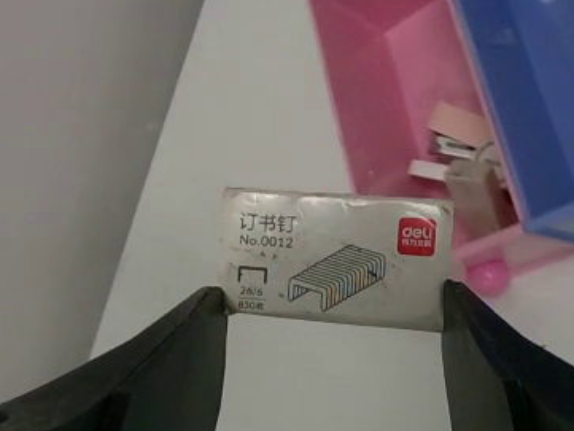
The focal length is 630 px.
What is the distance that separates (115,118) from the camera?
0.566m

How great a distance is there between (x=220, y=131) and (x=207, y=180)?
38 mm

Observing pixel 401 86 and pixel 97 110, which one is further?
pixel 97 110

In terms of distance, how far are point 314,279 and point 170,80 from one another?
1.559ft

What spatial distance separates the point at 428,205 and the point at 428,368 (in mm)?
203

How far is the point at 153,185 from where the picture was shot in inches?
20.81

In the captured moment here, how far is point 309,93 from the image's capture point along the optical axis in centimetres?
41.5

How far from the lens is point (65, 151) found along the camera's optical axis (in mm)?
546

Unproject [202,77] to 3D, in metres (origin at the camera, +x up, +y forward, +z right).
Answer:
(0.108, 0.501, -0.065)

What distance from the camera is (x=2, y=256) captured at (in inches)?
21.26

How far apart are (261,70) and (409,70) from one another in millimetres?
135

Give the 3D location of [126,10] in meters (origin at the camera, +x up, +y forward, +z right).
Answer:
(0.172, 0.543, -0.133)

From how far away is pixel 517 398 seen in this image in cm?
7.9

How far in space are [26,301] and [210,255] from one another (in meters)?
0.201

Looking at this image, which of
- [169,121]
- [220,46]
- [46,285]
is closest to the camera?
[220,46]

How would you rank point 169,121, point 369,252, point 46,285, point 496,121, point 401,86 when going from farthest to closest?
point 46,285, point 169,121, point 401,86, point 496,121, point 369,252

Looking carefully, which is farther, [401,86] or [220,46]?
[220,46]

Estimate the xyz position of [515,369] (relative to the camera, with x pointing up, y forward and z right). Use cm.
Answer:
(-2.2, 8.8, 3.3)

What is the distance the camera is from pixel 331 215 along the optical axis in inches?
5.73

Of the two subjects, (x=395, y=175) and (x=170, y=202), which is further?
(x=170, y=202)

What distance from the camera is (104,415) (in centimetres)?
8.0

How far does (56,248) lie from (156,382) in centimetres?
50.4

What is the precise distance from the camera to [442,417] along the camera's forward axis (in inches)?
12.31
